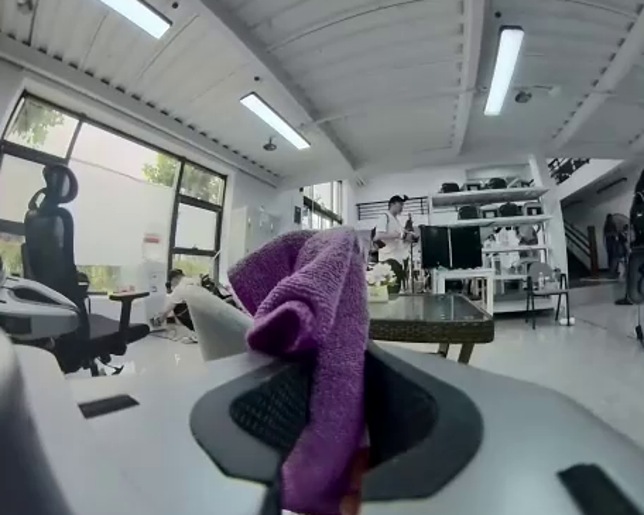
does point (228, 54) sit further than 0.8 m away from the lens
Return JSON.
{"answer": true}

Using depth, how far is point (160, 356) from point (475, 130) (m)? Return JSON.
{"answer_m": 5.00}

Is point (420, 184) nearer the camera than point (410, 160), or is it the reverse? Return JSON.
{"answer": "point (410, 160)"}

